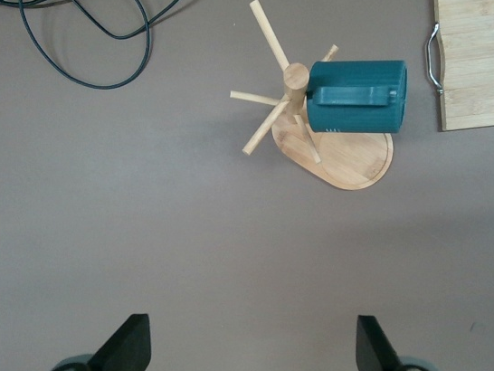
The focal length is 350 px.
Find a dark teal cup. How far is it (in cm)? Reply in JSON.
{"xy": [354, 96], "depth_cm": 34.3}
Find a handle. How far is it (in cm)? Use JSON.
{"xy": [436, 27], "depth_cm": 57.4}
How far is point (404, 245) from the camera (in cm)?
62.8
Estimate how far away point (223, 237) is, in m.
0.641
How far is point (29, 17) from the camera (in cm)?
61.3
